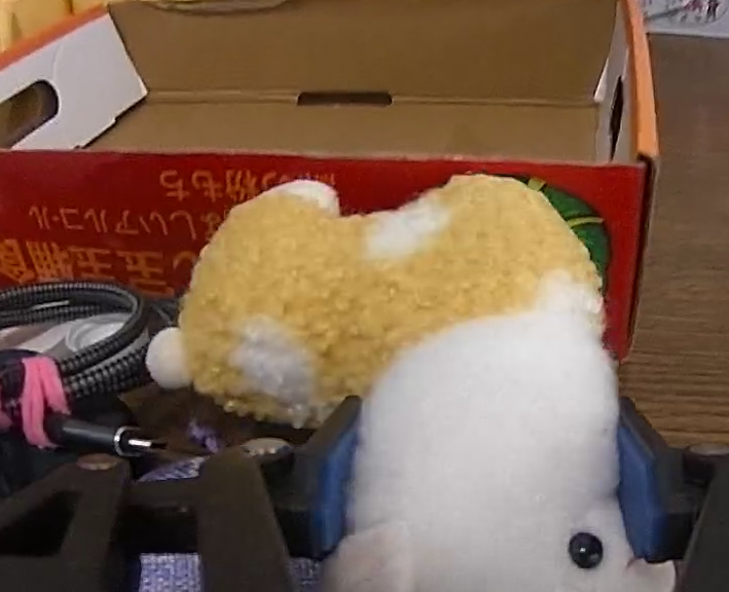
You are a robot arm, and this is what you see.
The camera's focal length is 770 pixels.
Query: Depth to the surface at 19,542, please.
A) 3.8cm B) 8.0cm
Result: B
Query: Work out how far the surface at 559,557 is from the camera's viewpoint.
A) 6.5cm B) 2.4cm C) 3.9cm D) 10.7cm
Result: D
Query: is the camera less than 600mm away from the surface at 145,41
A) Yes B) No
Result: A
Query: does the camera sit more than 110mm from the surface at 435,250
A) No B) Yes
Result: B
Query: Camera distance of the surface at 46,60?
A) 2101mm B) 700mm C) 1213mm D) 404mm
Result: D
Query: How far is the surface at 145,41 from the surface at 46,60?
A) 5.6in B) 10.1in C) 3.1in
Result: C
